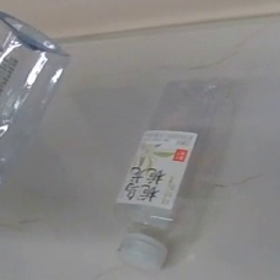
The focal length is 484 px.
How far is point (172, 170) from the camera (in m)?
0.424
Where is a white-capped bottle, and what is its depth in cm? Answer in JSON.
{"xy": [162, 178], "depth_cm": 42.3}
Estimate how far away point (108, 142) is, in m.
0.539
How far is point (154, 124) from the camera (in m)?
0.533
